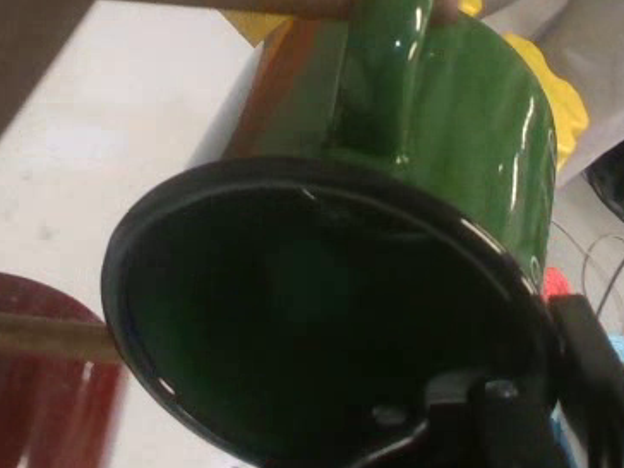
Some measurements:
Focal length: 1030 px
**Is the gap between the camera and the spot at pixel column 213, row 417 smaller than 130 millimetres? Write 1 for yes and 0 for no.**
0

**please estimate depth for the mug tree located at column 7, row 31
Give it in millimetres. No need to be exact.**
184 millimetres.

**What's the depth of the spot at pixel column 554, row 72 in this frame in millimetres? No need to be exact.**
1016 millimetres.

